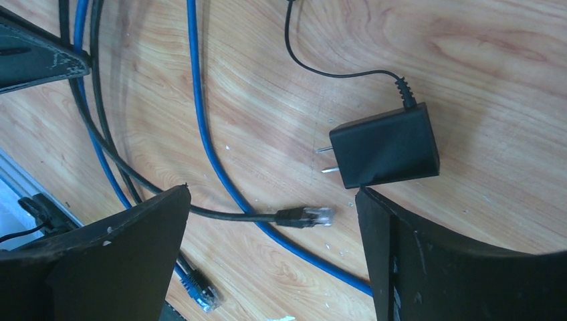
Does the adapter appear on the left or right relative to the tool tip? Right
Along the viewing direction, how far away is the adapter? ~14.3 centimetres
